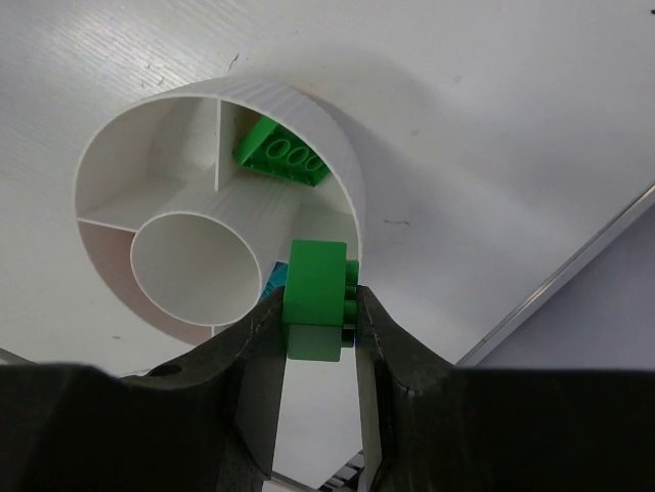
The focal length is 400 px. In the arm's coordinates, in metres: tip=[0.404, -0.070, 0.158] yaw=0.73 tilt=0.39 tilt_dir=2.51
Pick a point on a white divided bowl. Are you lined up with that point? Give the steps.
White divided bowl: pixel (338, 169)
Where the gripper would land: (321, 293)
Offset right in the image ≈ 0.002 m
Offset up in the image ≈ 0.029 m
Image right, in the arm's axes = (cos(yaw), sin(yaw)) = (cos(0.73), sin(0.73)) = (0.745, 0.667)
Image up, in the arm's axes = (-sin(yaw), cos(yaw)) = (-0.667, 0.745)
Move = offset right × image right + offset up × image up = 0.002 × (0.745, 0.667) + 0.029 × (-0.667, 0.745) = (-0.018, 0.023) m
Goal = tip + move = (0.404, -0.070) + (-0.018, 0.023) = (0.386, -0.047) m
Distance to move = √((-0.018)² + 0.023²) = 0.029 m
Lined up (within 0.02 m)? 0.029 ≥ 0.02, so no
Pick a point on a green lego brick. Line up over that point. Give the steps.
Green lego brick: pixel (317, 292)
Where the gripper would land: (321, 293)
Offset right in the image ≈ 0.002 m
Offset up in the image ≈ 0.009 m
Image right, in the arm's axes = (cos(yaw), sin(yaw)) = (cos(0.73), sin(0.73)) = (0.745, 0.667)
Image up, in the arm's axes = (-sin(yaw), cos(yaw)) = (-0.667, 0.745)
Move = offset right × image right + offset up × image up = 0.002 × (0.745, 0.667) + 0.009 × (-0.667, 0.745) = (-0.005, 0.008) m
Goal = tip + move = (0.404, -0.070) + (-0.005, 0.008) = (0.399, -0.062) m
Distance to move = √((-0.005)² + 0.008²) = 0.009 m
Lined up already (within 0.02 m)? 0.009 < 0.02, so yes
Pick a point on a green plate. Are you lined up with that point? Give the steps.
Green plate: pixel (281, 154)
Where the gripper would land: (321, 293)
Offset right in the image ≈ -0.029 m
Offset up in the image ≈ 0.030 m
Image right, in the arm's axes = (cos(yaw), sin(yaw)) = (cos(0.73), sin(0.73)) = (0.745, 0.667)
Image up, in the arm's axes = (-sin(yaw), cos(yaw)) = (-0.667, 0.745)
Move = offset right × image right + offset up × image up = -0.029 × (0.745, 0.667) + 0.030 × (-0.667, 0.745) = (-0.042, 0.003) m
Goal = tip + move = (0.404, -0.070) + (-0.042, 0.003) = (0.362, -0.067) m
Distance to move = √((-0.042)² + 0.003²) = 0.042 m
Lined up (within 0.02 m)? 0.042 ≥ 0.02, so no
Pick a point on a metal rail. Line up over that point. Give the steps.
Metal rail: pixel (574, 256)
Where the gripper would land: (321, 293)
Offset right in the image ≈ 0.168 m
Offset up in the image ≈ -0.062 m (as if seen from straight overhead; perspective puts the point's pixel above the landing spot)
Image right, in the arm's axes = (cos(yaw), sin(yaw)) = (cos(0.73), sin(0.73)) = (0.745, 0.667)
Image up, in the arm's axes = (-sin(yaw), cos(yaw)) = (-0.667, 0.745)
Move = offset right × image right + offset up × image up = 0.168 × (0.745, 0.667) + (-0.062) × (-0.667, 0.745) = (0.167, 0.066) m
Goal = tip + move = (0.404, -0.070) + (0.167, 0.066) = (0.571, -0.004) m
Distance to move = √(0.167² + 0.066²) = 0.180 m
Lined up already (within 0.02 m)? 0.180 ≥ 0.02, so no
